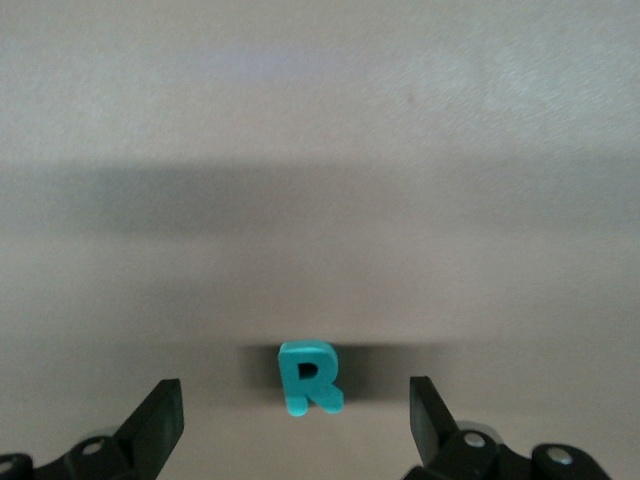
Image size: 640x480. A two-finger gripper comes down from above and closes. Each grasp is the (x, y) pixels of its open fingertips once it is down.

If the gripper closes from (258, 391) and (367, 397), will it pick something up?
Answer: Yes

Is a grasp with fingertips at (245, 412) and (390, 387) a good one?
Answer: Yes

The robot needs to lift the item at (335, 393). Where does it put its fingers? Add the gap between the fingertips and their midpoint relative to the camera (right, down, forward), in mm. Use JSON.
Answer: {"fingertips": [[260, 378], [364, 369]], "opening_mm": 48, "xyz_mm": [-5, 60, 175]}

